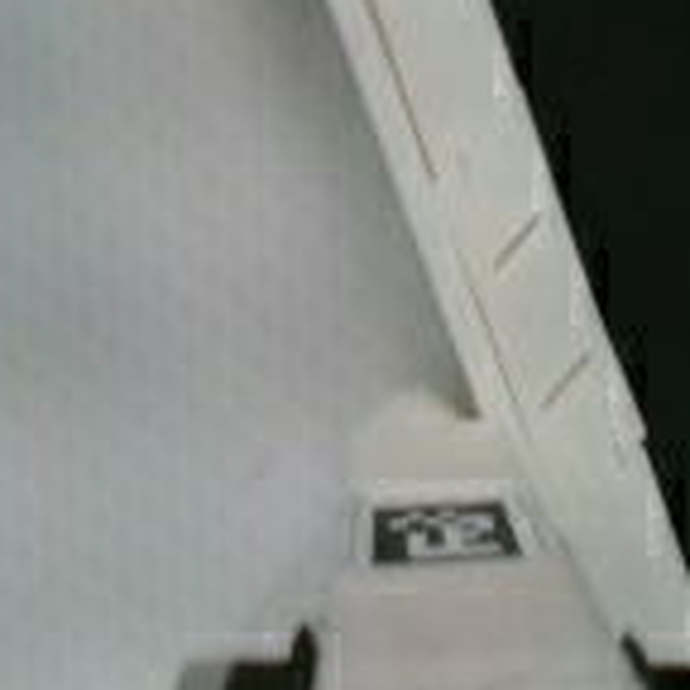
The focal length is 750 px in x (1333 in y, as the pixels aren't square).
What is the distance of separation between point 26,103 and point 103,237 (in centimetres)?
2.4

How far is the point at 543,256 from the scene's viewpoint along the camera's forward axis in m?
0.157

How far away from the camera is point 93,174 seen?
184mm

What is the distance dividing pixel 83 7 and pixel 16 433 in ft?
0.193

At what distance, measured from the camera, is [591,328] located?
158 millimetres

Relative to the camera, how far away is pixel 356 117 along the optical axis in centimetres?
18.1

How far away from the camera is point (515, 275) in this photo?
0.158m

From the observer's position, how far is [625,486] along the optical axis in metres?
0.161

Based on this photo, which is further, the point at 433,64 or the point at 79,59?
the point at 79,59

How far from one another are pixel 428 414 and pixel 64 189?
0.296 feet

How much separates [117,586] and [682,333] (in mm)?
144

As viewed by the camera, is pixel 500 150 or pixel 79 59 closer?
pixel 500 150

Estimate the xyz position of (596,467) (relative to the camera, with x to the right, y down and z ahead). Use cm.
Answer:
(5.5, 1.5, 16.0)

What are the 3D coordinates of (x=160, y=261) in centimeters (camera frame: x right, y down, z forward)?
(-4.3, -1.1, 18.5)

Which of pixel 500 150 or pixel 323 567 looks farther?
pixel 323 567

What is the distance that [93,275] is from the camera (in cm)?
18.6

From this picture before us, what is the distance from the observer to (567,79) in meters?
0.180

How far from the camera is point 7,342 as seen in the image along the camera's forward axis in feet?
0.615

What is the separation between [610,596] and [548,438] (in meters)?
0.025

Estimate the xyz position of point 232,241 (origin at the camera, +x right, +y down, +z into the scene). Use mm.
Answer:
(-27, -14, 184)
